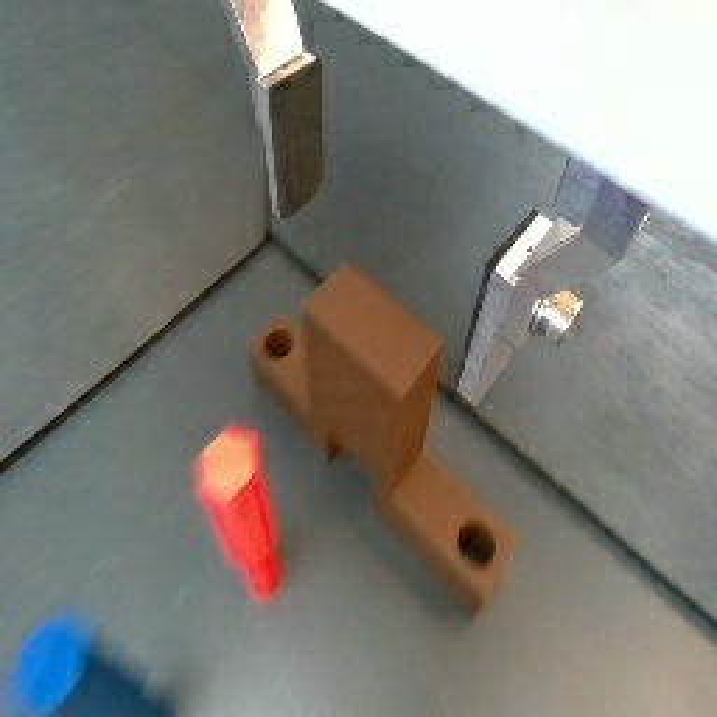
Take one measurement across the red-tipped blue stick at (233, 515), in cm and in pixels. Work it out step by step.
Real size: about 2.4 cm
Opposite edges: (208, 520), (269, 509)
Size in the image = sqrt((269 - 208)^2 + (520 - 509)^2) = 62 px
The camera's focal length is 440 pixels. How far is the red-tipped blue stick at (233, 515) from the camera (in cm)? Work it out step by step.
Depth = focal length * real size / size in the image = 440 * 2.4 / 62 = 17.0 cm
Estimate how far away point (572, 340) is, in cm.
26.1
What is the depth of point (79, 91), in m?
0.290
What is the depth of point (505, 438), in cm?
28.0
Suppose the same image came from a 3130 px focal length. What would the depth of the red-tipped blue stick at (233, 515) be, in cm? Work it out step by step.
Depth = focal length * real size / size in the image = 3130 * 2.4 / 62 = 121.2 cm
